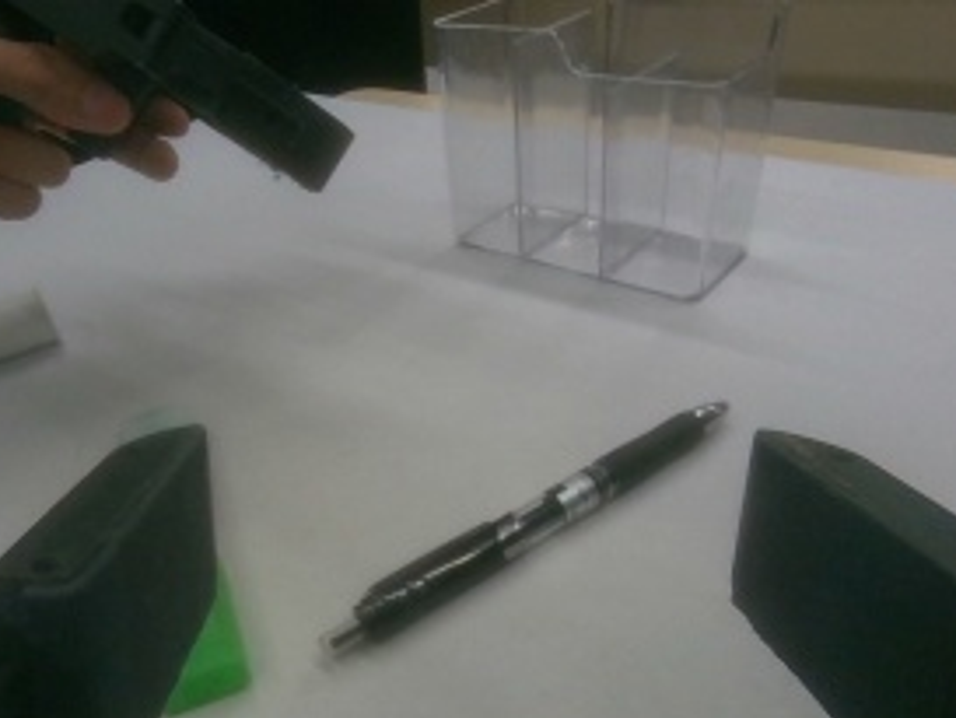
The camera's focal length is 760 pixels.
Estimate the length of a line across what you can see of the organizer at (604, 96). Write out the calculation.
Physical size ≈ 13.3 cm
Opposite edges: (446, 150), (761, 150)
Size in the image = 761 - 446 = 315 px
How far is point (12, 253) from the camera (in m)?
0.436
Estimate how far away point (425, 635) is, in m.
0.199
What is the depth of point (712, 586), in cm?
20.0
